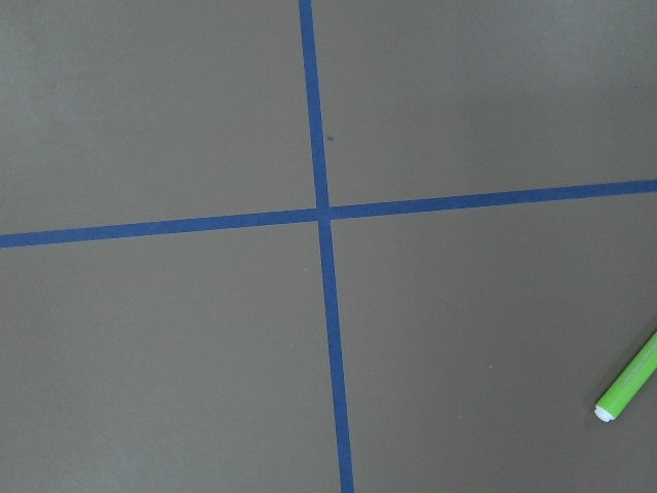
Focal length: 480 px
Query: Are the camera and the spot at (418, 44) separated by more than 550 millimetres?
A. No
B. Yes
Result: A
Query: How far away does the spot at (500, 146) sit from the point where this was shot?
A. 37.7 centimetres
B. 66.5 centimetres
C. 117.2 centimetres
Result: A
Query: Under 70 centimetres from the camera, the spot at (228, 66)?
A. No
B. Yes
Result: B
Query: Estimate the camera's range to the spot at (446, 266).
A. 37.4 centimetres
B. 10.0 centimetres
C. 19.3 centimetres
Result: A
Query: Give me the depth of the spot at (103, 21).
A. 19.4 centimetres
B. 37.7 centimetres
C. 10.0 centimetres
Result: B
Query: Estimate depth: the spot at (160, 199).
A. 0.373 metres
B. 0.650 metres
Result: A
